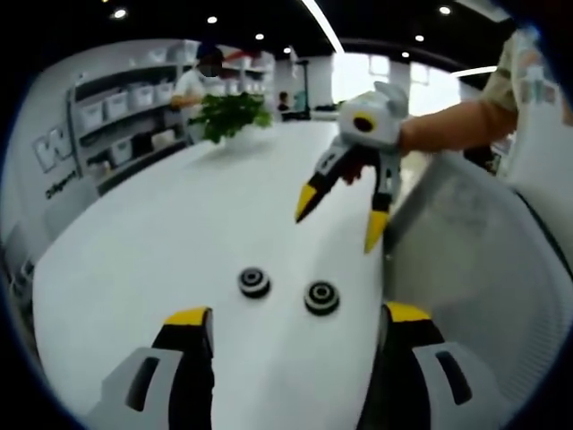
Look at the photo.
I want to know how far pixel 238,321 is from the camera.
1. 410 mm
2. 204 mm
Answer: 2. 204 mm
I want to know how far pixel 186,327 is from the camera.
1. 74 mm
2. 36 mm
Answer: 1. 74 mm
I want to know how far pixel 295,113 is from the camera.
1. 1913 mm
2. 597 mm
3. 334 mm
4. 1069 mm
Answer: 1. 1913 mm
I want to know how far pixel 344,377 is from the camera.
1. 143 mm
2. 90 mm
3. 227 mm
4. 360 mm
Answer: 1. 143 mm
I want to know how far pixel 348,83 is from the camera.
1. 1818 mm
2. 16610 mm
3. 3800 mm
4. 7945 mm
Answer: 3. 3800 mm
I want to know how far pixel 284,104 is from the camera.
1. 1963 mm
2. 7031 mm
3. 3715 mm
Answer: 3. 3715 mm
